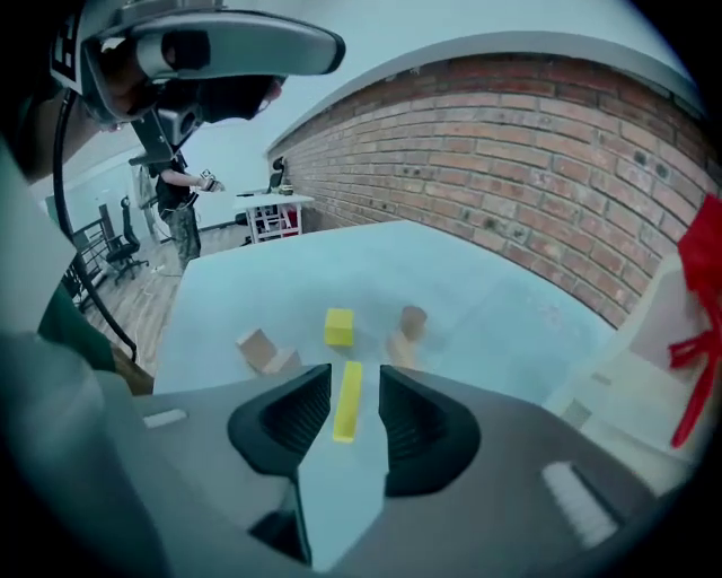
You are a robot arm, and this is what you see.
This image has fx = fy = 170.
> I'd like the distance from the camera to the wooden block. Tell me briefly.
I'd estimate 6 in.
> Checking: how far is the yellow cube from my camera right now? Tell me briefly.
About 7 in.
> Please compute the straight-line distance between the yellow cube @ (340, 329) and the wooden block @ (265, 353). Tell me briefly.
Straight line: 3 in.
